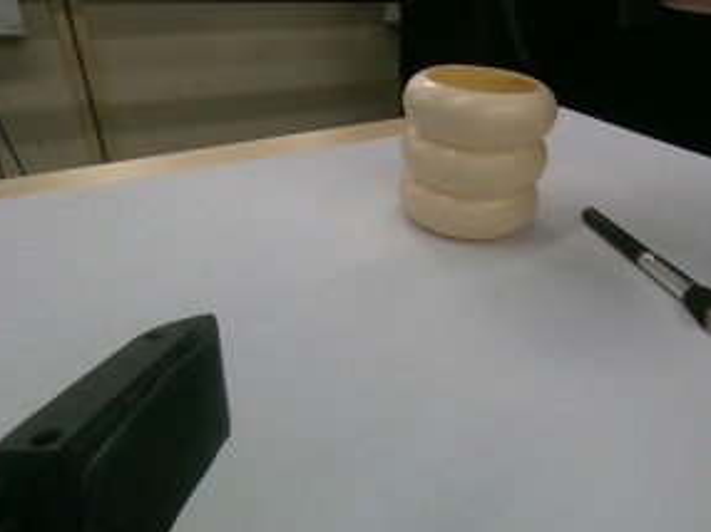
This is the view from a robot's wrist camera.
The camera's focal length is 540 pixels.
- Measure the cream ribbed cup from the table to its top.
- I'd say 98mm.
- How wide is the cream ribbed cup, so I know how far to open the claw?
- It's about 94mm across.
